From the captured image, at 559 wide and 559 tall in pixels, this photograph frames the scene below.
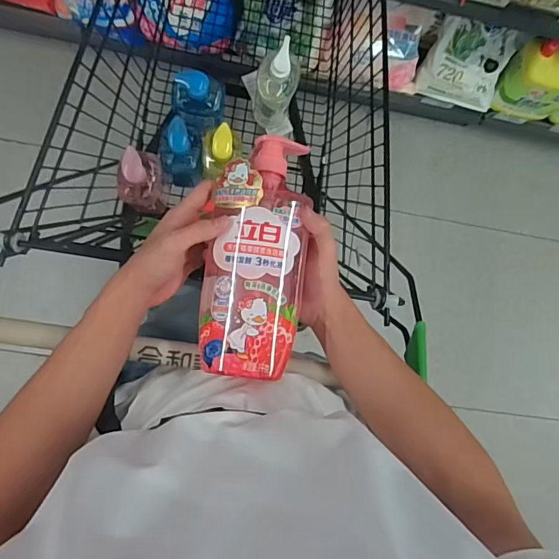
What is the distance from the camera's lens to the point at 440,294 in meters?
1.555

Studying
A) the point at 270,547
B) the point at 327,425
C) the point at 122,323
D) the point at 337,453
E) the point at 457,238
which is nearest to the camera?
the point at 270,547

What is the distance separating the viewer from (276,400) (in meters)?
0.433

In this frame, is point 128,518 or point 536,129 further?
point 536,129

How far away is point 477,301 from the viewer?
1.588 meters

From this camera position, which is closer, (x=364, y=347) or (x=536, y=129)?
(x=364, y=347)

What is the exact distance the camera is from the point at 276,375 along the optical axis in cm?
42.1

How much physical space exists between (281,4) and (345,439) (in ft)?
3.559

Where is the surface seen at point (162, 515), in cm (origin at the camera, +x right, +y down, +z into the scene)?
(-6.4, 13.0, 25.3)

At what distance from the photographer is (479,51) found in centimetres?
131.9

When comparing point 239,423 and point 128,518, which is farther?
point 239,423

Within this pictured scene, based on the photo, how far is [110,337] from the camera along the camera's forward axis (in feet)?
1.439

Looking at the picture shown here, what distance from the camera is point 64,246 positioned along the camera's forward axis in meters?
0.551

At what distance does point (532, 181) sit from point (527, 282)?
44.0 centimetres

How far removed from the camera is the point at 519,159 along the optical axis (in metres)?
1.694

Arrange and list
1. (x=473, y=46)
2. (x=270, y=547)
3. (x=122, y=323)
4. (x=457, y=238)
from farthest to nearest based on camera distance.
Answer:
1. (x=457, y=238)
2. (x=473, y=46)
3. (x=122, y=323)
4. (x=270, y=547)

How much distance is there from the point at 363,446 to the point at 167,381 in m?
0.235

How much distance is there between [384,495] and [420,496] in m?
0.026

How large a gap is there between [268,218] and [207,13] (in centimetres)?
93.3

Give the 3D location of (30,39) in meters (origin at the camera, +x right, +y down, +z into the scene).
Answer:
(-0.809, -0.778, 1.545)

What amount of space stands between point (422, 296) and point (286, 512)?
137.8 centimetres

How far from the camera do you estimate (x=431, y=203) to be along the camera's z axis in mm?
1761

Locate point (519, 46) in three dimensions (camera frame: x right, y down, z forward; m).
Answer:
(0.693, -0.672, 1.335)
